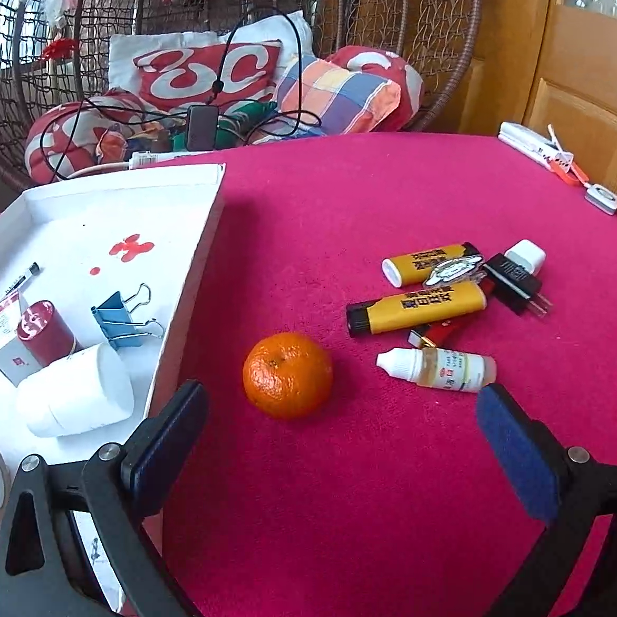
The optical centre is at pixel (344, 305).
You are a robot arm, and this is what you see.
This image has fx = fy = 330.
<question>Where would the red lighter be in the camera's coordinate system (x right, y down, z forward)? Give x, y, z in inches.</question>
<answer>(2.3, 0.7, 6.9)</answer>
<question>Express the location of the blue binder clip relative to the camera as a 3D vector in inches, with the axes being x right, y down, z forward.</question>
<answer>(-4.5, 0.4, 5.5)</answer>
